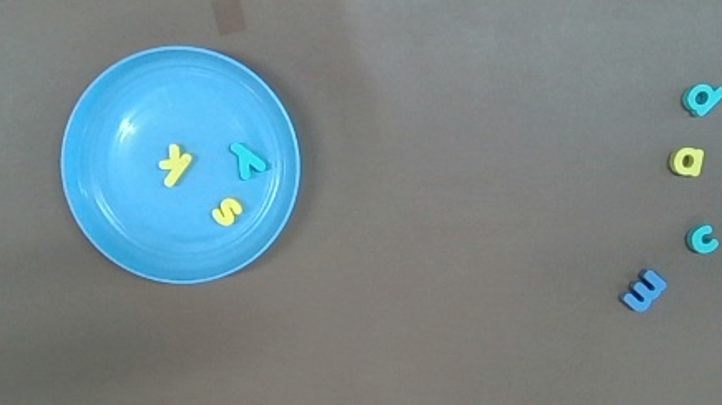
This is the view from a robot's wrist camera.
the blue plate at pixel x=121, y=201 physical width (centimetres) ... 19.8
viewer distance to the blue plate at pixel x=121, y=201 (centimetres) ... 55.1
